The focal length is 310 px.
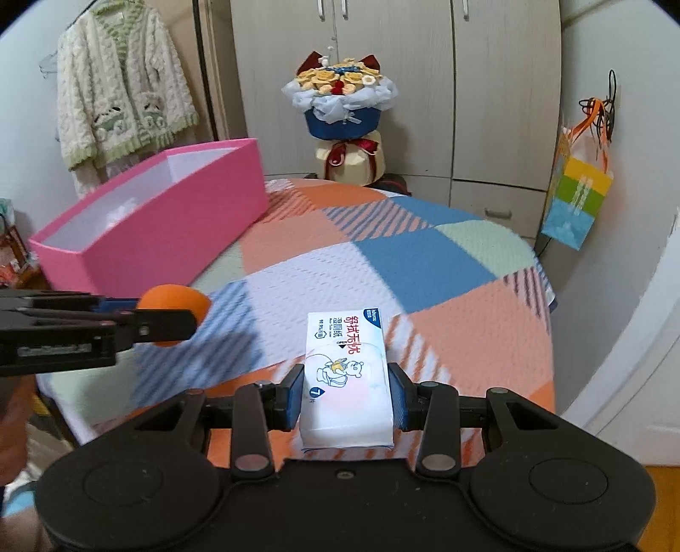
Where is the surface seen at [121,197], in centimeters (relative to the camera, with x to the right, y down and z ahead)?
(-33.8, -15.7, 37.7)

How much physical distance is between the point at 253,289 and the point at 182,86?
1103 millimetres

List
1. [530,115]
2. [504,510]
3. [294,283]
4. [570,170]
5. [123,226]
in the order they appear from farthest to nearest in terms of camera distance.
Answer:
[530,115]
[570,170]
[294,283]
[123,226]
[504,510]

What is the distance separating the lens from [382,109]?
2.221 ft

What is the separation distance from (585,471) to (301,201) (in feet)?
1.573

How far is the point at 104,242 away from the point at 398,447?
272mm

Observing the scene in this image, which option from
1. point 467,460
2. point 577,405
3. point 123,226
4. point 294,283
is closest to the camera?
point 467,460

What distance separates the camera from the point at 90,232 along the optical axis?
1.106 feet

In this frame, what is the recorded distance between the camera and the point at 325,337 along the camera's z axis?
151 mm

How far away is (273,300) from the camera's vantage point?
0.960ft

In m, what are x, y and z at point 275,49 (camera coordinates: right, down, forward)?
(-0.219, -0.802, 0.758)

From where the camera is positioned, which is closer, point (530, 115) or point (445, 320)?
point (445, 320)

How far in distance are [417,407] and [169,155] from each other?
54.4 cm

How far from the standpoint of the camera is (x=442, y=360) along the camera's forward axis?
0.757 feet

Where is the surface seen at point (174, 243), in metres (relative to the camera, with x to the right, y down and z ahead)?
(-0.173, -0.058, 0.287)

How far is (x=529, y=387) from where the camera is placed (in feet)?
0.677

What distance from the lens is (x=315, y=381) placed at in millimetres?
133

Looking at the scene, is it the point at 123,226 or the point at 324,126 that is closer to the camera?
the point at 123,226

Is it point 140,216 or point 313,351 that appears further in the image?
point 140,216

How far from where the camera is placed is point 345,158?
77.5 cm

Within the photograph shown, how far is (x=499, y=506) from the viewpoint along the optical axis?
4.1 cm

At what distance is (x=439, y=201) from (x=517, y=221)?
11.54 inches

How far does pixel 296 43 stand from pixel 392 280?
0.916 m
